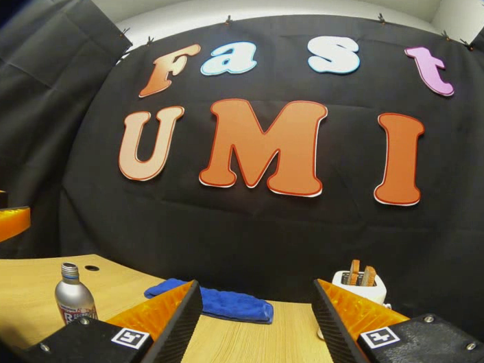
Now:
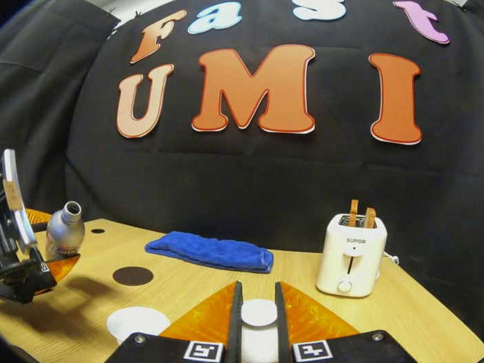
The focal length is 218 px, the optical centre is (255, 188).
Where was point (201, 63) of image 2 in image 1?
[213, 111]
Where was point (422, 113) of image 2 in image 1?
[422, 173]
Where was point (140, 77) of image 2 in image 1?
[147, 115]
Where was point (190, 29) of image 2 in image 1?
[204, 68]
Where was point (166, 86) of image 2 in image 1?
[175, 131]
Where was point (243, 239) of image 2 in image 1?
[243, 291]
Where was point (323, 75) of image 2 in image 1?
[333, 136]
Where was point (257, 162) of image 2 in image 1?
[262, 219]
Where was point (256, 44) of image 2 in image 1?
[270, 97]
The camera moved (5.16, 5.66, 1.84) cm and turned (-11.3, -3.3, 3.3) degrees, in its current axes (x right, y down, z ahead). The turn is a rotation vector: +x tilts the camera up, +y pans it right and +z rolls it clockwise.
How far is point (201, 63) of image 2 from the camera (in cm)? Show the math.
In image 1: (213, 111)
Lens distortion: too large to triangulate
Depth by eye ≈ 59.7 cm
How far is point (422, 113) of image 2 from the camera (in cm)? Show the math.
In image 1: (422, 173)
Lens distortion: too large to triangulate
Depth by eye ≈ 40.3 cm
